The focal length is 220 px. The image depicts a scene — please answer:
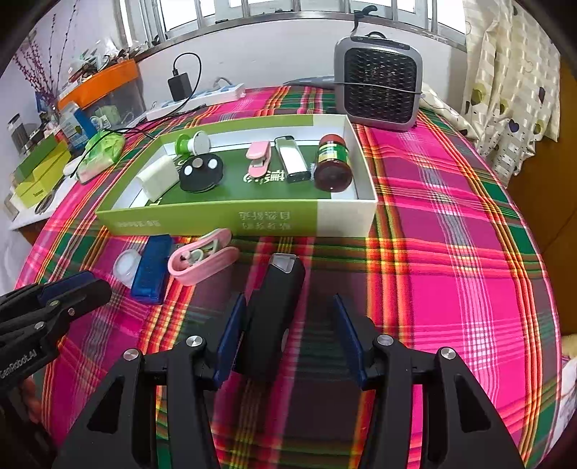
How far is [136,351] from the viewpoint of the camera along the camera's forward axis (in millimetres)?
64

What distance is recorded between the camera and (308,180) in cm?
19.1

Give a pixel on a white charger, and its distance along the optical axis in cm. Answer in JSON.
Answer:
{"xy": [159, 179], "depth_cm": 18.7}

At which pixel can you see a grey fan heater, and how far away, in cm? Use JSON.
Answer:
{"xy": [378, 88], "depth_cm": 20.9}

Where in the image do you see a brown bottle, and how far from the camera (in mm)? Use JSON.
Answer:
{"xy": [333, 162], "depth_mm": 157}

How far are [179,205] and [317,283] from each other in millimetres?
104

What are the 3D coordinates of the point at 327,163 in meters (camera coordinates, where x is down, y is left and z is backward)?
(-0.059, -0.030, -0.158)

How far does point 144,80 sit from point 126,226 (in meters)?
0.692

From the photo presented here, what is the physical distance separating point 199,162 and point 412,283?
20.1 centimetres

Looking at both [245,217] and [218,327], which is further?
[245,217]

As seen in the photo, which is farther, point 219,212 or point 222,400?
point 219,212

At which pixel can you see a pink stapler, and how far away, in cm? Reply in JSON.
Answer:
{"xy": [259, 158], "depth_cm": 18.2}

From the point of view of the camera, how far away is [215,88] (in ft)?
1.304

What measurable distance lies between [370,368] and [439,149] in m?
0.290

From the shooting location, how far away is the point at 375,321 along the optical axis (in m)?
0.114

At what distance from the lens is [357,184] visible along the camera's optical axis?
17.2cm

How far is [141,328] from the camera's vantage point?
0.120 metres

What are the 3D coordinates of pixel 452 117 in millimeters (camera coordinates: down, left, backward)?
(-273, -362, -326)

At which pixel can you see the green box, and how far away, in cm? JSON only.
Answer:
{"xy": [216, 220], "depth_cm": 14.7}

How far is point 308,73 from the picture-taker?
0.493 m

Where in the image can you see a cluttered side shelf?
(40,162)

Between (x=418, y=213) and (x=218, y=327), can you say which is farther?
(x=418, y=213)

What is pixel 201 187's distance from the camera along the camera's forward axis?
18.8 centimetres
